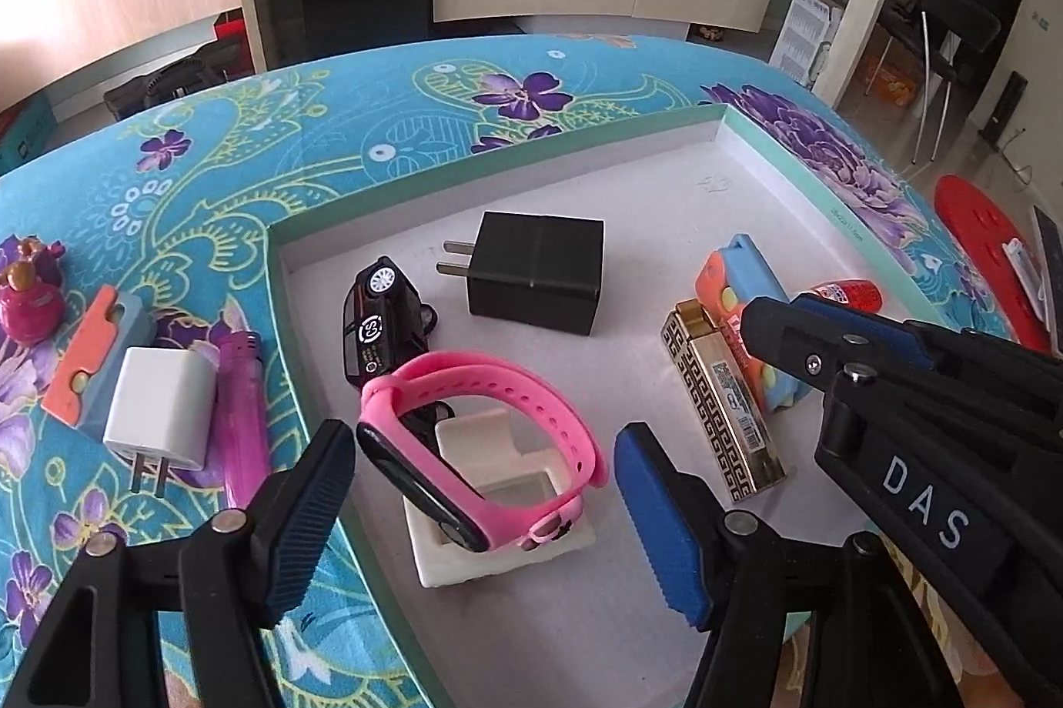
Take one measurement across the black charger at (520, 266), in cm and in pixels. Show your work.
Real span ≈ 4.4 cm
Edge pixels: (515, 322), (525, 214)
Apparent span = √((525 − 515)² + (322 − 214)²) = 108 px
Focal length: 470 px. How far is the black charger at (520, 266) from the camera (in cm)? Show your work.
Distance from the camera = focal length × real span ÷ apparent span = 470 × 4.4 ÷ 108 = 19.1 cm
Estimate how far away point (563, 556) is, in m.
0.141
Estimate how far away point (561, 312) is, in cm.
18.1
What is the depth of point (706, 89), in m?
0.326
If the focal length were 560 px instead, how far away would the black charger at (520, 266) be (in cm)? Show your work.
Distance from the camera = focal length × real span ÷ apparent span = 560 × 4.4 ÷ 108 = 22.8 cm
